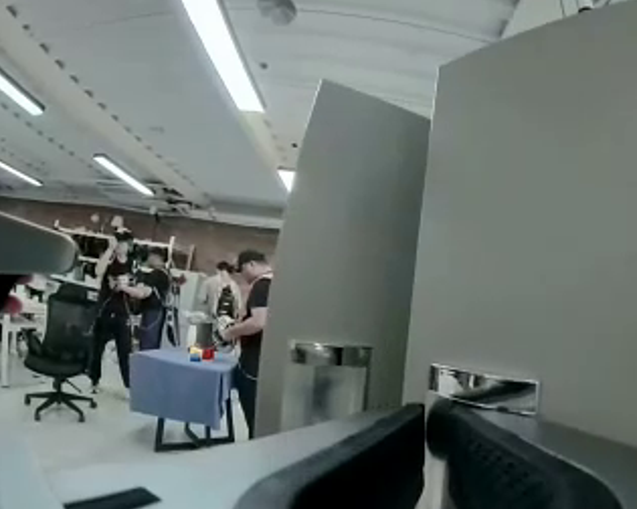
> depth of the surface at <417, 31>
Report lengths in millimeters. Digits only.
1567
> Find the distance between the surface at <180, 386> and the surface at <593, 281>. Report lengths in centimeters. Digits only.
240.0
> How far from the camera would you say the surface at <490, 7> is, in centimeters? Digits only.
122.3
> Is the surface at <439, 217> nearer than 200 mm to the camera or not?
yes
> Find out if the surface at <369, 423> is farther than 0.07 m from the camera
yes
